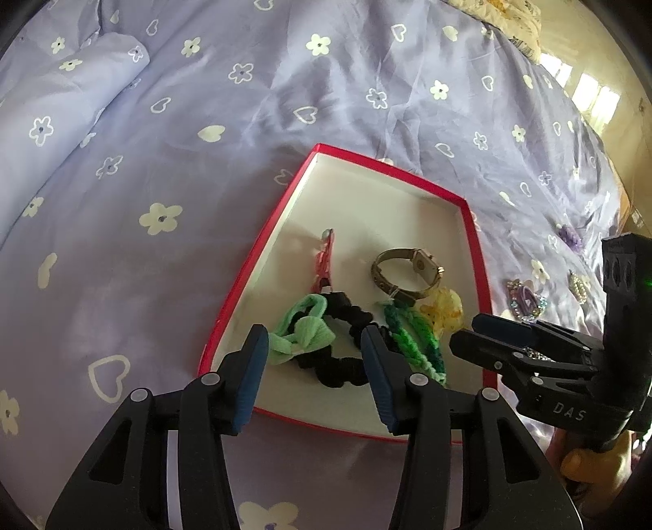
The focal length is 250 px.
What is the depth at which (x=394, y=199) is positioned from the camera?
0.938ft

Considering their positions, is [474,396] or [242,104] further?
[242,104]

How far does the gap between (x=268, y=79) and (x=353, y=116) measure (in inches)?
6.11

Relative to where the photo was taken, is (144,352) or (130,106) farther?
(130,106)

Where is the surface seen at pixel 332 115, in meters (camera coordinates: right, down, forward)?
(0.028, -0.233, 0.333)

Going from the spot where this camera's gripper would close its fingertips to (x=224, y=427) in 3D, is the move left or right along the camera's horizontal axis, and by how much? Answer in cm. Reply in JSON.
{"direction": "left", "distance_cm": 2.8}

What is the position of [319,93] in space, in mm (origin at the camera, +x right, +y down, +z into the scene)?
(9, -278, 330)

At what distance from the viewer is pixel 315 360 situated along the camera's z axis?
5.93 inches

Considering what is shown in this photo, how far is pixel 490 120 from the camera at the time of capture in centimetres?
37.7

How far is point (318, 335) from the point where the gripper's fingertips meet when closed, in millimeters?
17

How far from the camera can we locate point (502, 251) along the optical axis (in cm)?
27.4

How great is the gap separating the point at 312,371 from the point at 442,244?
0.666ft

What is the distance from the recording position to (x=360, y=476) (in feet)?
0.389

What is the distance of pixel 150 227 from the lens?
7.66 inches

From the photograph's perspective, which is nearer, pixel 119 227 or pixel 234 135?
pixel 119 227

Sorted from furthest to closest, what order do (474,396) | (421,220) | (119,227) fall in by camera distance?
1. (421,220)
2. (119,227)
3. (474,396)

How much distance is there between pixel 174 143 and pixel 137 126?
106 millimetres

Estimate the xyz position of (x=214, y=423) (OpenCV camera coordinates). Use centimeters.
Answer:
(-3.0, 4.7, 6.1)

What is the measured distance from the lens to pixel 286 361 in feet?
0.520

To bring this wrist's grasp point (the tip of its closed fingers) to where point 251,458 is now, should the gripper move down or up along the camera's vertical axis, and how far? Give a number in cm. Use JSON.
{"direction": "down", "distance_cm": 7.9}

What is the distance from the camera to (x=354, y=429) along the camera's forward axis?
140mm

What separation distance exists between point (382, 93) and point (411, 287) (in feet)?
1.168

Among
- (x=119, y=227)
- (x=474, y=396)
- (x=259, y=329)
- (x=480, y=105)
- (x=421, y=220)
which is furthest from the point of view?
(x=480, y=105)

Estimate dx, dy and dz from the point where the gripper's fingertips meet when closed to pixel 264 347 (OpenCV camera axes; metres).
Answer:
(-0.021, 0.000, -0.027)

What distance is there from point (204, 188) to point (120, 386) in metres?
0.199

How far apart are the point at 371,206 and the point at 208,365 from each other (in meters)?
0.226

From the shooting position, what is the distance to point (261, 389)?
145 millimetres
